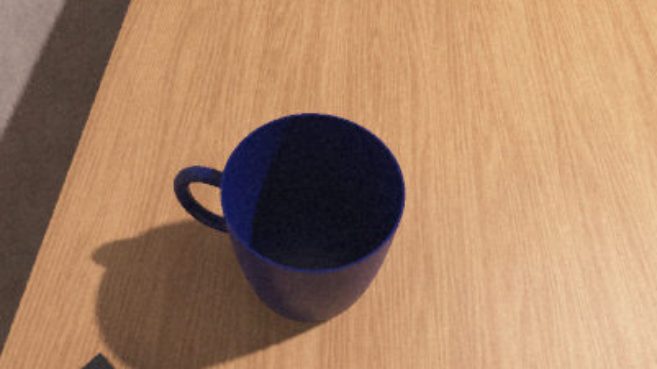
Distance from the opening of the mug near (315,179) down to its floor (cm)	9.9
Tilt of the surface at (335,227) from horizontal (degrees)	0
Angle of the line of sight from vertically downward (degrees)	31
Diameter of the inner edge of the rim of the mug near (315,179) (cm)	9.7
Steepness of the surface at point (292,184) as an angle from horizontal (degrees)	84
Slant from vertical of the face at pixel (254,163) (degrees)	1
